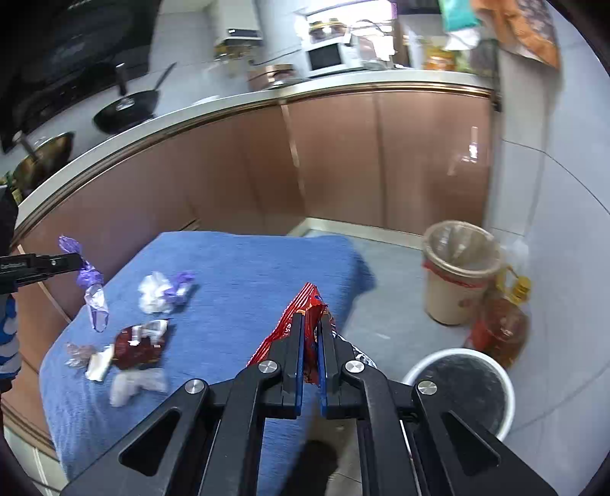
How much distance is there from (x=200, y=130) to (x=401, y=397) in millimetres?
871

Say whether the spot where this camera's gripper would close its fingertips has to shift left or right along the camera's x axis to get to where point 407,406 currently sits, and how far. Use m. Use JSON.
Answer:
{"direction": "right", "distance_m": 0.031}

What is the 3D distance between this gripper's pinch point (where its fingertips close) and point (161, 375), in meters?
0.227

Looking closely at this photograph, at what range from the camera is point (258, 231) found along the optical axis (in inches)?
40.50

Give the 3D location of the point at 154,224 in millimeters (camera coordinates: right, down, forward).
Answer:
(-491, -112, 620)

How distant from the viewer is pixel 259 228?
102.6 centimetres

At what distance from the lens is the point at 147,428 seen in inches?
1.62

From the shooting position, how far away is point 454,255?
709mm

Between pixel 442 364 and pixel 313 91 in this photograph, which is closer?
pixel 442 364

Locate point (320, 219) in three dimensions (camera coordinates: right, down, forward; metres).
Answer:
(0.056, -0.223, 1.272)

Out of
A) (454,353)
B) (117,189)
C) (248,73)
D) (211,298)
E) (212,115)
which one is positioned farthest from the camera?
(248,73)

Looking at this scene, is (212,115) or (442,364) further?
(212,115)

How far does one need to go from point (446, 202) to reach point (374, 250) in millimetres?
423

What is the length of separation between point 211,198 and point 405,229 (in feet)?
2.739

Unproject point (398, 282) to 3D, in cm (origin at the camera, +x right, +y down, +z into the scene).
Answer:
(36.5, 9.4, 92.2)

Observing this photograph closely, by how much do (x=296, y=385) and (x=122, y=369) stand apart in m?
0.297

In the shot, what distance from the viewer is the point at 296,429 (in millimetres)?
187

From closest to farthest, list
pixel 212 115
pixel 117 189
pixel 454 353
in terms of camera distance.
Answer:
pixel 454 353 → pixel 117 189 → pixel 212 115

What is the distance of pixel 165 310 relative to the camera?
329 millimetres

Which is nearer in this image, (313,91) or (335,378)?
(335,378)

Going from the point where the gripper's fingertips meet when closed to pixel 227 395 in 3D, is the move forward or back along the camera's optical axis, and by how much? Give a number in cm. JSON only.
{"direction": "back", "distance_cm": 6.5}

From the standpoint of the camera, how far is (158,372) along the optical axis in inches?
8.63

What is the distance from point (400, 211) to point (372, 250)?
0.241 m

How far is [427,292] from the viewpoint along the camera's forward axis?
722 mm

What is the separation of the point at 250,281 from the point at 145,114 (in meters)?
0.874

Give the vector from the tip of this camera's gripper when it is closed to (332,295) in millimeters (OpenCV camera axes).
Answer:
(29, 9, 178)

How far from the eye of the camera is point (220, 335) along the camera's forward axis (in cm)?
28.6
